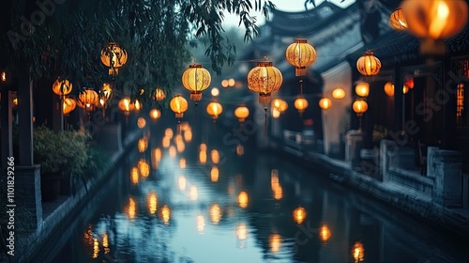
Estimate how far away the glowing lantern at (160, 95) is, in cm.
1314.8
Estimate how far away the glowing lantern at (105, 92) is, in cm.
1433.6
